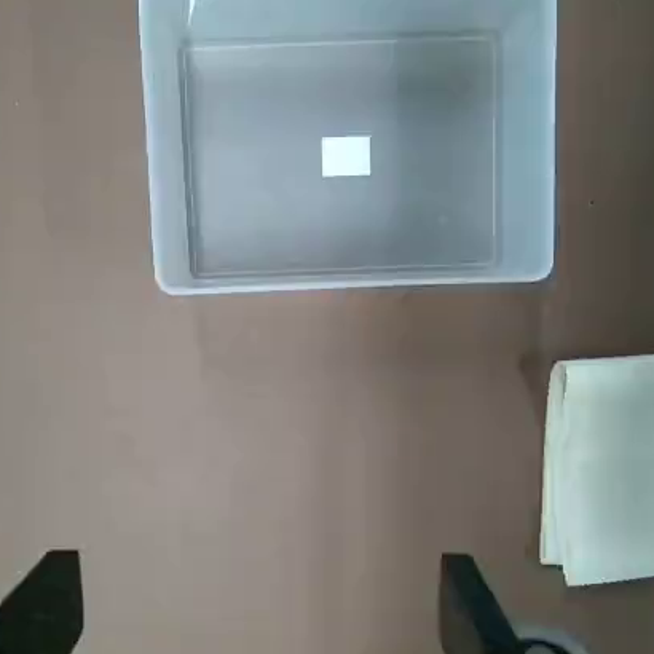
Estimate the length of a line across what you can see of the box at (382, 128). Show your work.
Physical span ≈ 32.5 cm
Endpoints: (146, 138), (554, 122)
Span in the image = sqrt((554 - 146)^2 + (138 - 122)^2) = 408 px
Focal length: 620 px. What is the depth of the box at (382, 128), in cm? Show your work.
Distance = focal length * physical span / span in the image = 620 * 32.5 / 408 = 49.4 cm
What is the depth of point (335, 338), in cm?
60.6
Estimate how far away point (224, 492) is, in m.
0.625
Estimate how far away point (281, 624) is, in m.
0.643
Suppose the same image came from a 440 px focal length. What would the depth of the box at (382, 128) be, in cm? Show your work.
Distance = focal length * physical span / span in the image = 440 * 32.5 / 408 = 35.0 cm
